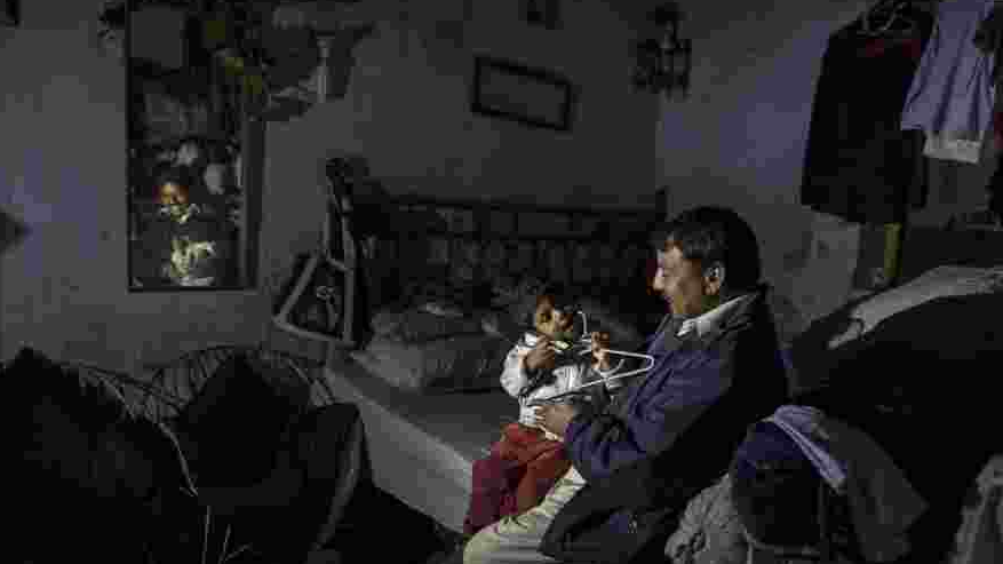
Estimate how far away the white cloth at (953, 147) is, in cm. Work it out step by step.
Edges: (923, 143), (981, 154)
True span ≈ 24.5 cm
Apparent span = sqrt((981 - 923)^2 + (154 - 143)^2) = 59 px
Focal length ≈ 820 px
Distance = focal length * true span / apparent span = 820 * 24.5 / 59 = 340.5 cm
